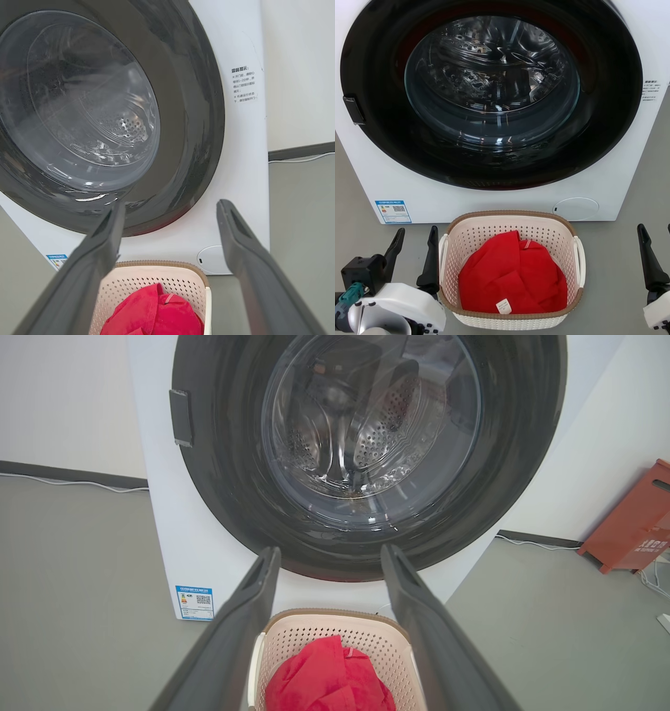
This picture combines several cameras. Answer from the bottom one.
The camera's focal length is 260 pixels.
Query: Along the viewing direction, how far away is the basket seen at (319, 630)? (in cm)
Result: 52.0 centimeters
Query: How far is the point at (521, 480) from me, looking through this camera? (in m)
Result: 0.366 meters
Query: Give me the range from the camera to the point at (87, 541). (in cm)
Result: 69.7 centimeters
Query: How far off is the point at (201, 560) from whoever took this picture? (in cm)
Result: 46.2 centimeters
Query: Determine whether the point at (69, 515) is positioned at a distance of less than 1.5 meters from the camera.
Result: yep
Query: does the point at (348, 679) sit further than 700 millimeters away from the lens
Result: nope
